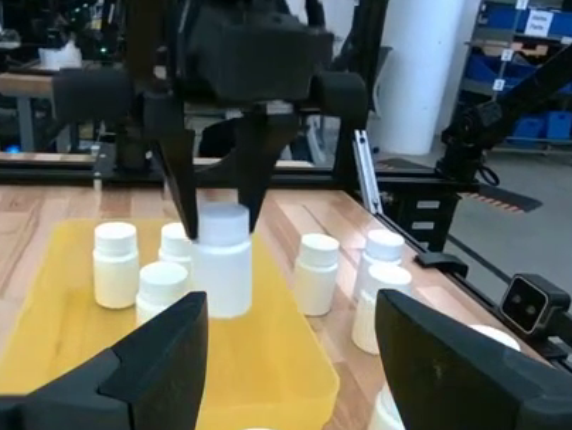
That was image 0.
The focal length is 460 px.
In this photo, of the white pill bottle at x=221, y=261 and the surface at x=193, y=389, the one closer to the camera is the surface at x=193, y=389.
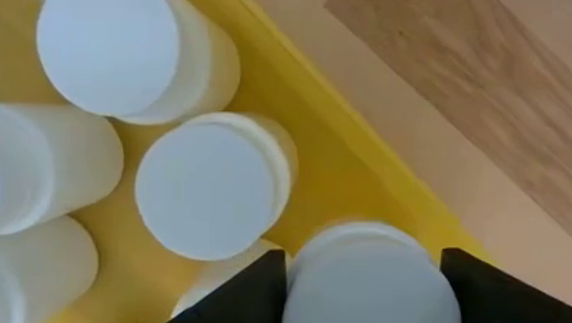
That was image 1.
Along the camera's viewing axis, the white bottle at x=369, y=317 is 9 cm out.
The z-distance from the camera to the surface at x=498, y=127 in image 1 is 18 cm.
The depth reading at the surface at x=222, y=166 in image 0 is 77 cm.
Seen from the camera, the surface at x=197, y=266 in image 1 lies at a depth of 20 cm.
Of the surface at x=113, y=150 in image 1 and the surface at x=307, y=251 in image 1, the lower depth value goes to the surface at x=307, y=251 in image 1.
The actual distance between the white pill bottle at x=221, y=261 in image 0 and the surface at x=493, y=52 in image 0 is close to 471 cm.
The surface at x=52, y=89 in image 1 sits 19 cm from the camera.
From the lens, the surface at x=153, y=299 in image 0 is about 32 cm away.
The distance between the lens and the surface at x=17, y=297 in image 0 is 40 cm.
